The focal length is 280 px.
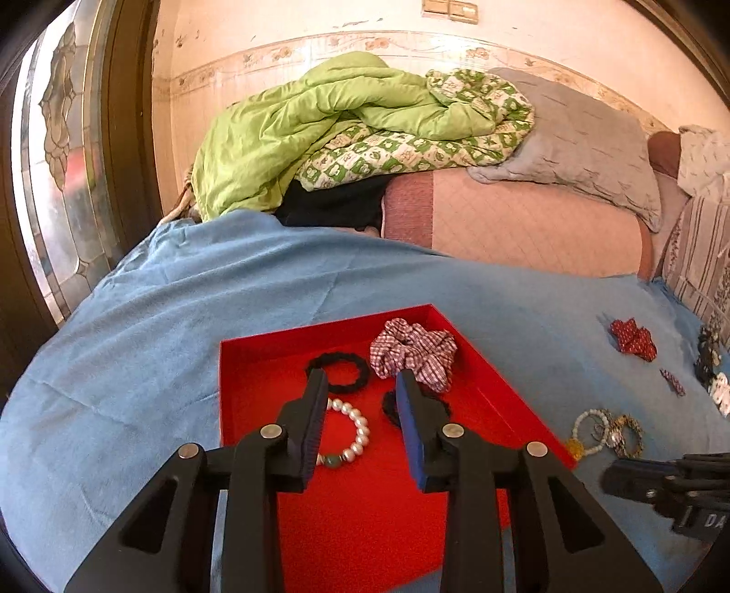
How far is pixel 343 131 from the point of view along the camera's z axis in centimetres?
56.2

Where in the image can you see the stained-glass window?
[59,151]

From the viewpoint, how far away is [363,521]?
5.93 inches

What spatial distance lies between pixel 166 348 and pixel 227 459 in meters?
0.278

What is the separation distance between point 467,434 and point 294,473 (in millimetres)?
50

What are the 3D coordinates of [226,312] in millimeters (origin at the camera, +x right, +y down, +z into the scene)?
(-175, 10, 329)

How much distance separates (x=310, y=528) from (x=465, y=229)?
565 millimetres

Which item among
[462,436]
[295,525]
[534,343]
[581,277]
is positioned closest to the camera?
[462,436]

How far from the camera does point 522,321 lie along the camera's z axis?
1.162 feet

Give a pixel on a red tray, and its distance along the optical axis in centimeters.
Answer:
(256,361), 26.9 centimeters

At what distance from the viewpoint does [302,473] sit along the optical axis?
0.208 feet

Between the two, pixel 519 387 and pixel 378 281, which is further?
pixel 378 281

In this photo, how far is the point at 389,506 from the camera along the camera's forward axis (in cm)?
16.1

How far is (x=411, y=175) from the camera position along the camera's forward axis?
0.549 metres

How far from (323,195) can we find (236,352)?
44.2 centimetres

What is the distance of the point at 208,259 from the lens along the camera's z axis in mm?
419

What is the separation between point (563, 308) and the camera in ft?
1.269

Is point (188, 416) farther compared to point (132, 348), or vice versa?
point (132, 348)

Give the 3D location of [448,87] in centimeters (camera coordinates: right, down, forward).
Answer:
(18.5, -47.0, 45.0)
